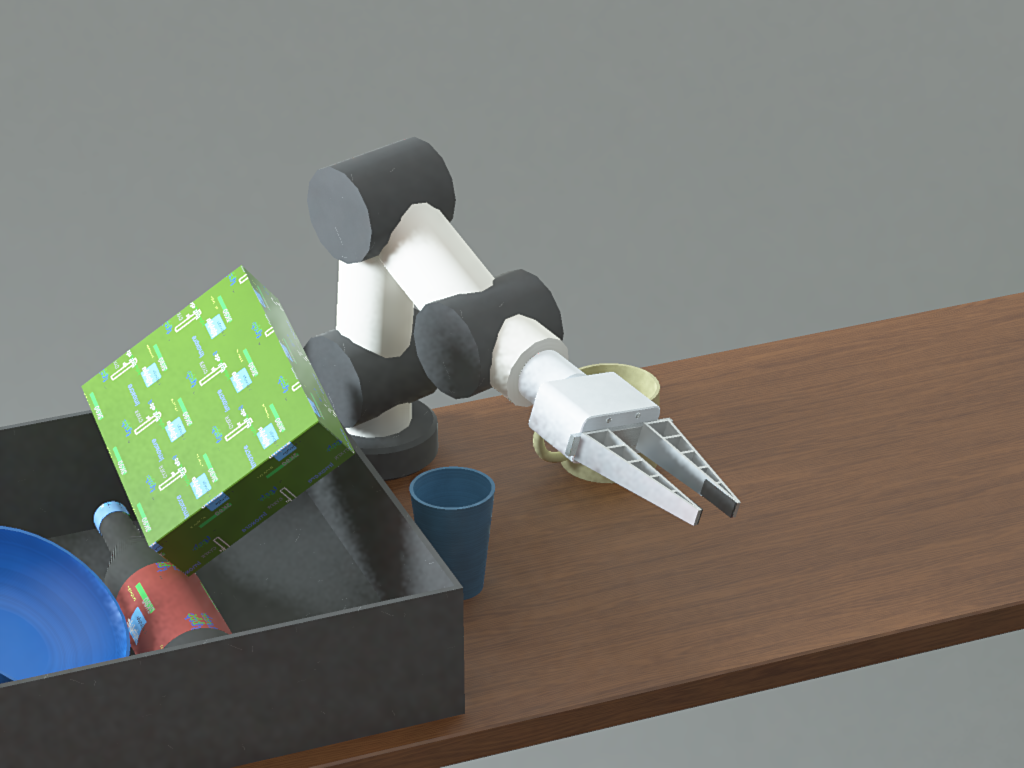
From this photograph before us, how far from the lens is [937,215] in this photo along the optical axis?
5.584 metres

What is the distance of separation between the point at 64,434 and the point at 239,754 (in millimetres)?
407

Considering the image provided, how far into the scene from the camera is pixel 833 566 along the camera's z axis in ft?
9.018

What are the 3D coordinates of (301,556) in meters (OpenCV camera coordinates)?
(-0.185, 0.152, 2.763)

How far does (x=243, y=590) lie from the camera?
271.3 centimetres

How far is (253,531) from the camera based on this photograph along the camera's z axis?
2.801 m

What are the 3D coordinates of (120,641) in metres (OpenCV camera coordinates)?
(-0.313, 0.206, 2.515)

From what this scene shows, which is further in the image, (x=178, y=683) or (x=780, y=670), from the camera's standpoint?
(x=780, y=670)

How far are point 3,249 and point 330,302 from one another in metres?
0.618

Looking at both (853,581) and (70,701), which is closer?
(70,701)

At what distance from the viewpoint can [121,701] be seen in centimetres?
241.8

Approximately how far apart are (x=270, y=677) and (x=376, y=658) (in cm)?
8.8

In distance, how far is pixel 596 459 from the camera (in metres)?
2.614

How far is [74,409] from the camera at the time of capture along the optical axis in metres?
4.965

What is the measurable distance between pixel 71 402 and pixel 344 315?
221.9 centimetres

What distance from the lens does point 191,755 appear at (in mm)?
2466

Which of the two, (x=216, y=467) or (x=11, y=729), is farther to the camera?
(x=216, y=467)

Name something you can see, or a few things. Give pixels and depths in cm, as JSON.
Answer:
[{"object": "cup", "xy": [456, 520], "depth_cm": 265.3}]
